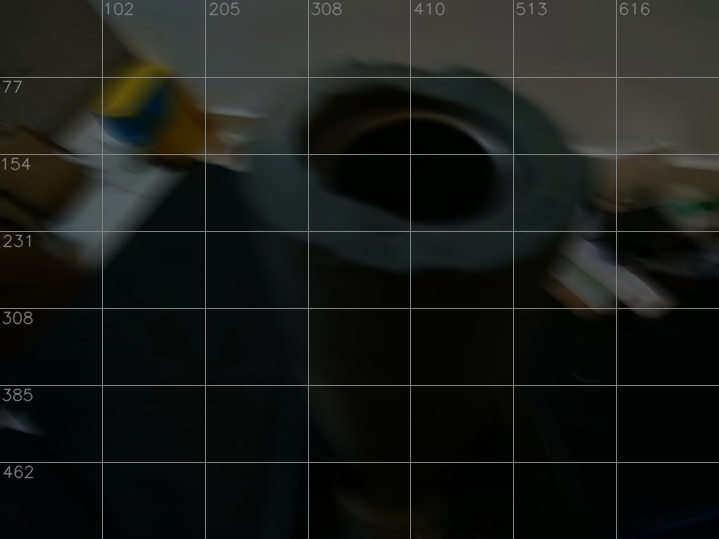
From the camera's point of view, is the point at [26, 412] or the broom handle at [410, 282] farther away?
the point at [26, 412]
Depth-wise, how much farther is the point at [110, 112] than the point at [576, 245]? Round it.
19 inches
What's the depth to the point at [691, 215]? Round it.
25 inches
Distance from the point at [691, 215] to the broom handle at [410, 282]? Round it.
29 inches
